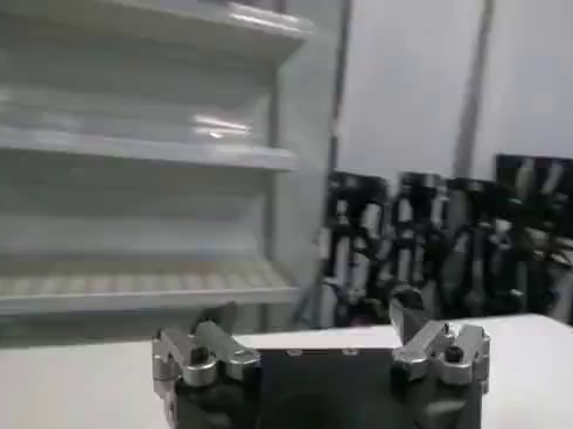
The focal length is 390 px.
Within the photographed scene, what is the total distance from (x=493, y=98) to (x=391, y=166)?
690 mm

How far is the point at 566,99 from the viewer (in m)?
2.082

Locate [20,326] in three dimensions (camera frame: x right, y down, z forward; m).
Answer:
(-0.804, 0.341, 1.162)

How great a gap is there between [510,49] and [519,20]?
14.4 centimetres

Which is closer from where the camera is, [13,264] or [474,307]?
[13,264]

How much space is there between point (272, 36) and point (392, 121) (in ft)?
2.941

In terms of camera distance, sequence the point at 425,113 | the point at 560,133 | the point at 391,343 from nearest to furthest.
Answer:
the point at 391,343, the point at 425,113, the point at 560,133

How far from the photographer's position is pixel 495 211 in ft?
4.621

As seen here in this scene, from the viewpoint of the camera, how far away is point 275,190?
139.7 centimetres

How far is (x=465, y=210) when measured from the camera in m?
1.498

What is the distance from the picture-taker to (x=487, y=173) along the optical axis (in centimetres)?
202.0

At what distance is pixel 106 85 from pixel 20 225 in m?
0.498

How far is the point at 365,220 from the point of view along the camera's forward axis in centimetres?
127.1

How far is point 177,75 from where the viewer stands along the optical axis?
1.264 meters

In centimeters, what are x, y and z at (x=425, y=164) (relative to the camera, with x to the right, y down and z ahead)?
(67.8, -24.1, 187.0)

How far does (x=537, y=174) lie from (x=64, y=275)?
195.2 centimetres

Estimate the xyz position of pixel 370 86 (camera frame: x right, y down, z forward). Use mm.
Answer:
(368, -558, 1682)

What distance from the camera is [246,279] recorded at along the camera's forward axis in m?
1.135

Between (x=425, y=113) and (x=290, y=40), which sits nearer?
(x=290, y=40)

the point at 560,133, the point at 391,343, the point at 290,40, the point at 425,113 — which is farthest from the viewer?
the point at 560,133

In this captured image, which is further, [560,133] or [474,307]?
[560,133]

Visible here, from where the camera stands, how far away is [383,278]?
1318 millimetres

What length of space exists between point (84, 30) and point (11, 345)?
967 millimetres
